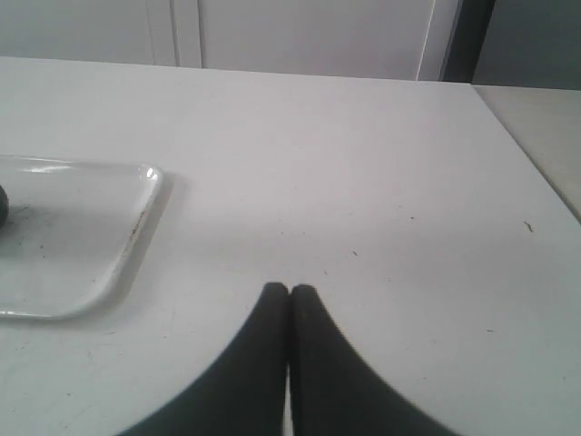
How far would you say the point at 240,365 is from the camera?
3.04 inches

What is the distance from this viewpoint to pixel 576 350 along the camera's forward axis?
29.8 cm

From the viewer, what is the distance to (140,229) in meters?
0.380

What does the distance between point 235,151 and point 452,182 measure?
0.765 ft

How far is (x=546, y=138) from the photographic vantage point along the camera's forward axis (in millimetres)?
553

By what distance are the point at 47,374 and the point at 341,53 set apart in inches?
23.97

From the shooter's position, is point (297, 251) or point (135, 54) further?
point (135, 54)

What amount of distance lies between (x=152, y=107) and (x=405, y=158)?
325mm

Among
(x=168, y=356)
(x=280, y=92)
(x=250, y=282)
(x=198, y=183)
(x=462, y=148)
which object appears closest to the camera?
(x=168, y=356)

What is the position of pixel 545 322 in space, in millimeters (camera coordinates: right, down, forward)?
(179, 87, 316)

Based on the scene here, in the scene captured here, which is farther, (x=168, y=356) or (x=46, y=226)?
(x=46, y=226)

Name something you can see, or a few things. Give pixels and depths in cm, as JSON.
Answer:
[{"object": "tray", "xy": [110, 255], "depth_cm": 35.5}]

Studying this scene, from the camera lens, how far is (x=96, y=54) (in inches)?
28.75

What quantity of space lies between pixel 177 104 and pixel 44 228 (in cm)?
26.4

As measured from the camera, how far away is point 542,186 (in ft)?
1.509

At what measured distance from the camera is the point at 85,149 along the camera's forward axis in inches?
19.14

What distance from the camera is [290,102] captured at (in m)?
0.612

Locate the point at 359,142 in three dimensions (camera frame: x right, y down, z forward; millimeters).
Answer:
(83, -65, 524)
